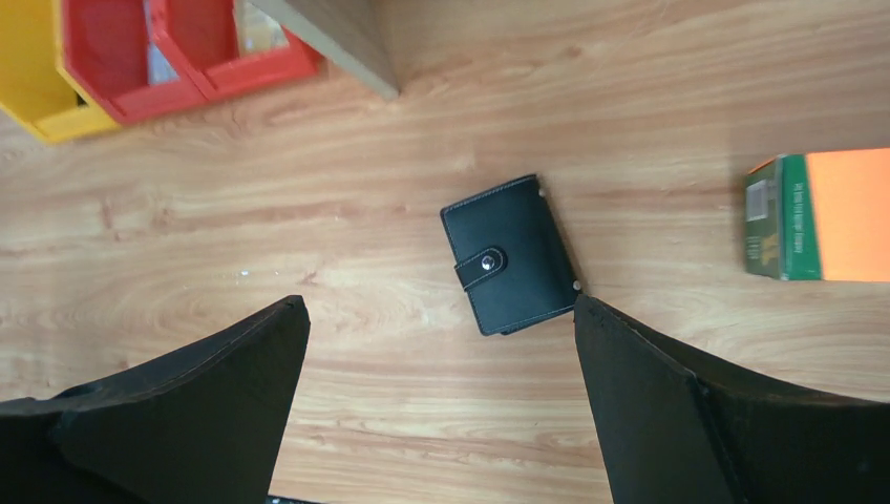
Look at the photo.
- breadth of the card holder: 0.081 m.
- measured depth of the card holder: 0.331 m.
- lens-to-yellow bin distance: 0.494 m.
